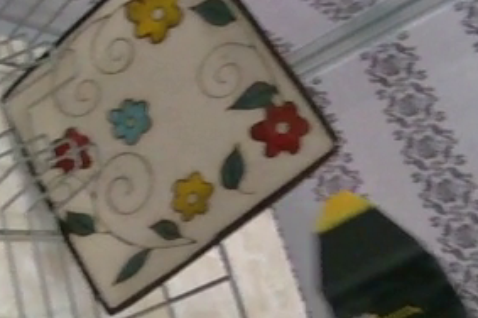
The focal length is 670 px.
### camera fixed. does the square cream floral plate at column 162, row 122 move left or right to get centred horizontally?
Right

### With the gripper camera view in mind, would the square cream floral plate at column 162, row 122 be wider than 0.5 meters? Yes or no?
No

